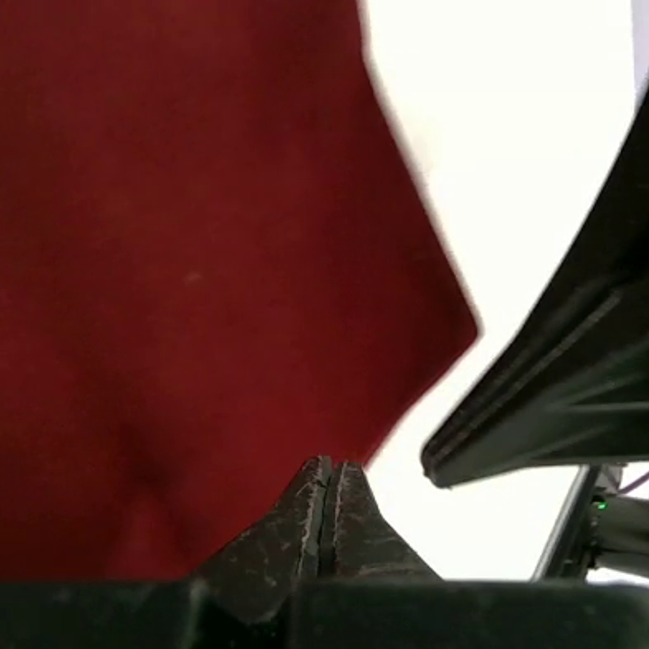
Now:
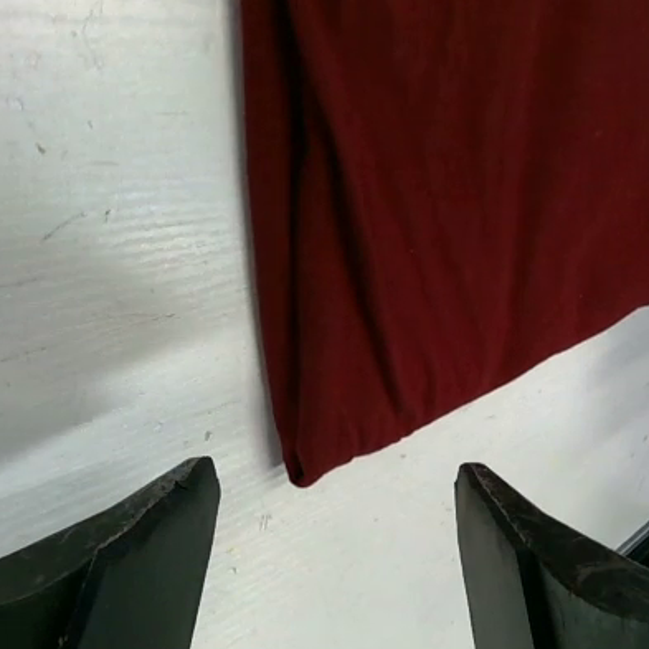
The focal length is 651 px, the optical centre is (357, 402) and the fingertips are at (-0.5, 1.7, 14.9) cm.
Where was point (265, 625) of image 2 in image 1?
out of view
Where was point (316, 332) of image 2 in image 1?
out of view
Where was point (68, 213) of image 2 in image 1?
out of view
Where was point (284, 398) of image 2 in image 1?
out of view
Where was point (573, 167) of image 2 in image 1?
[186, 332]
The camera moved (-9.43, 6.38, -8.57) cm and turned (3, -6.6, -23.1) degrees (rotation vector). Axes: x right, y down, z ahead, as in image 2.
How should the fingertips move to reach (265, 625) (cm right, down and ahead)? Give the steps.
Match in image 1: out of view, so can't triangulate
Estimated depth ≈ 24.5 cm
Right of the camera = (x - centre x) · depth / focal length = (265 - 357) · 24.5 / 651 = -3.5 cm
Down from the camera = (y - centre y) · depth / focal length = (625 - 402) · 24.5 / 651 = 8.4 cm
From the fingertips = (right, down, depth) - fingertips = (-3.5, 8.4, 24.5) - (-0.5, 1.7, 14.9) = (-3.0, 6.7, 9.6) cm
Between the fingers? no
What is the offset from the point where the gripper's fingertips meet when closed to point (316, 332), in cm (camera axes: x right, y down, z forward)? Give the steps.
Match in image 1: out of view, so can't triangulate
Estimated depth ≈ 18.3 cm
Right of the camera = (x - centre x) · depth / focal length = (316 - 357) · 18.3 / 651 = -1.2 cm
Down from the camera = (y - centre y) · depth / focal length = (332 - 402) · 18.3 / 651 = -2.0 cm
From the fingertips = (right, down, depth) - fingertips = (-1.2, -2.0, 18.3) - (-0.5, 1.7, 14.9) = (-0.7, -3.7, 3.4) cm
Between the fingers? no
